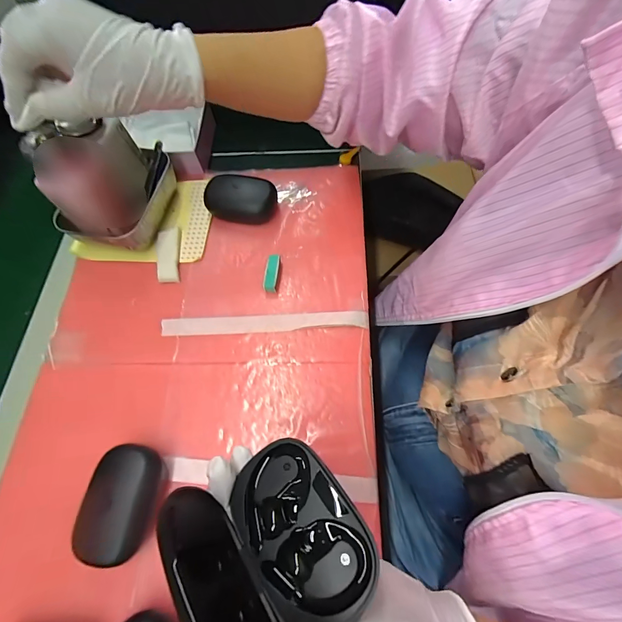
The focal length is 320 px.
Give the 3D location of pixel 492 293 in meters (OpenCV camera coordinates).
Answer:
(0.127, -0.013, 0.226)

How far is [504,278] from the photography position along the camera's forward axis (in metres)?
0.22

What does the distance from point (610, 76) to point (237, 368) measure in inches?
12.78

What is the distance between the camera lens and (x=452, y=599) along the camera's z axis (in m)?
0.19

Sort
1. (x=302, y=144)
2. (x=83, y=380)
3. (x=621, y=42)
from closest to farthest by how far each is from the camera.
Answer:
(x=621, y=42), (x=83, y=380), (x=302, y=144)

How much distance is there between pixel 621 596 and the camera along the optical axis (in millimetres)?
141

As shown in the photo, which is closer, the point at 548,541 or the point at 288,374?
the point at 548,541

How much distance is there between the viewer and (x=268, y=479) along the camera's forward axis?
181 mm

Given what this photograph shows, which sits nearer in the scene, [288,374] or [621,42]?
[621,42]

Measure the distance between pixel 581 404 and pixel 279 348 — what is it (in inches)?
9.47

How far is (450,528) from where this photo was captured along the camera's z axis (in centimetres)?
33.0

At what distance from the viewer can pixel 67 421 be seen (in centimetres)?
31.6

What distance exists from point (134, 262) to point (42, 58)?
202 millimetres

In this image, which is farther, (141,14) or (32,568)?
(141,14)

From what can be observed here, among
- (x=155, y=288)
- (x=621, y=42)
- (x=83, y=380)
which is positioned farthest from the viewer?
(x=155, y=288)

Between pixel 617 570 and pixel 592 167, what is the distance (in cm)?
19.3

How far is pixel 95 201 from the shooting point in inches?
13.09

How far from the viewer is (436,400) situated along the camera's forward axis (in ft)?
0.89

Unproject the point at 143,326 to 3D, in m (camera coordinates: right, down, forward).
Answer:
(-0.182, 0.017, 0.352)

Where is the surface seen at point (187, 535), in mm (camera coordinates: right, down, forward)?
(-61, 111, 160)

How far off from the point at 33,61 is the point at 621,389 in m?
0.41

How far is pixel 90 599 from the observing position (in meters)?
0.25

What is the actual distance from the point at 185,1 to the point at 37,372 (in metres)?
0.42
